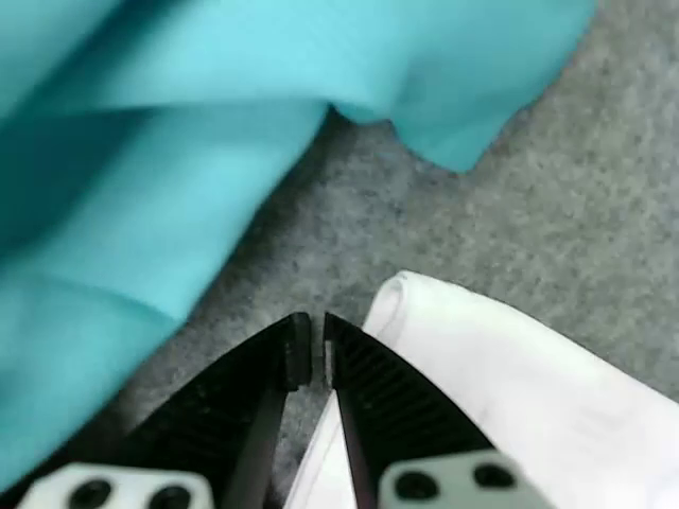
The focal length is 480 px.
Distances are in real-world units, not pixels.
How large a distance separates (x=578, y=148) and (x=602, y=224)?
0.019 m

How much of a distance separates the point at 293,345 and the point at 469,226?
4.9 centimetres

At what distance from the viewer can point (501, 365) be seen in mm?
122

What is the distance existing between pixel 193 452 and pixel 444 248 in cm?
6.8

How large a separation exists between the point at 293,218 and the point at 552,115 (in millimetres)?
63

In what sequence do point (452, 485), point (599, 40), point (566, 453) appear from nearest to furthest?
point (452, 485) → point (599, 40) → point (566, 453)

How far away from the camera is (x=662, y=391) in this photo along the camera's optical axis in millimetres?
126

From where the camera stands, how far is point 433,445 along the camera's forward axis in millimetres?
82

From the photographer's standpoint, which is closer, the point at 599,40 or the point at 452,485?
the point at 452,485

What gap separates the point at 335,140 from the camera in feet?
0.348

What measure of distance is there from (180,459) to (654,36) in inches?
5.12

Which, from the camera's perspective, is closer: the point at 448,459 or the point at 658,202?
the point at 448,459

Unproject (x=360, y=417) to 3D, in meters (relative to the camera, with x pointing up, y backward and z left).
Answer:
(-0.032, -0.090, -0.006)

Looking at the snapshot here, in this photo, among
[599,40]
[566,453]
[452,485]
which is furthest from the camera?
[566,453]

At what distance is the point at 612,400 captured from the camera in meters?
0.125

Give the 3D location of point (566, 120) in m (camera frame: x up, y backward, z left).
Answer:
(0.029, -0.110, -0.054)

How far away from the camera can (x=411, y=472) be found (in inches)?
2.95

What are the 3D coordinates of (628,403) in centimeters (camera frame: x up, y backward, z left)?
(-4.1, -12.6, -7.8)

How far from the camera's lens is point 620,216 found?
115 mm

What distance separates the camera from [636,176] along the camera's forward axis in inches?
4.47

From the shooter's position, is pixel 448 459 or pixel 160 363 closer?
pixel 448 459

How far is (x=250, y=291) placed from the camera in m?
0.111

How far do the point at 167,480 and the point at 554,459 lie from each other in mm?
103
